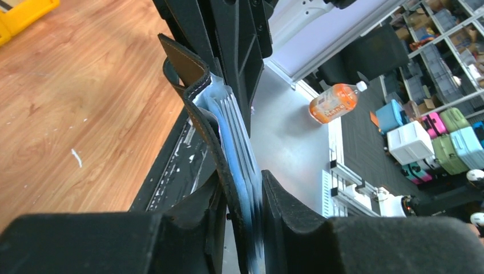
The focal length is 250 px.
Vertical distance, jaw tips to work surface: 33.8 cm
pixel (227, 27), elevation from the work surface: 37.2 cm
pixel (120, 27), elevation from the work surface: 0.0 cm
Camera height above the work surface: 44.9 cm
